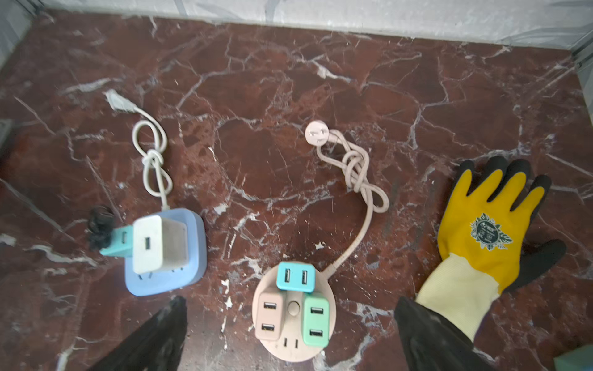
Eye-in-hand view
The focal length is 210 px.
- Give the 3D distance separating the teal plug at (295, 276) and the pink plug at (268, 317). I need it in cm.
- roughly 4.4 centimeters
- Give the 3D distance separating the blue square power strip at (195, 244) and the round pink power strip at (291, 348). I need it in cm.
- roughly 16.8 centimeters
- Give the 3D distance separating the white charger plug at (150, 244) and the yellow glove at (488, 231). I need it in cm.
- roughly 40.8 centimeters
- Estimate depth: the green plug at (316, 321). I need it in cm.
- roughly 20.7 centimeters
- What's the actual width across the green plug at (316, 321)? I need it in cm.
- roughly 2.6 centimeters
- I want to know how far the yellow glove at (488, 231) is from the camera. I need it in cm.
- roughly 26.7 centimeters
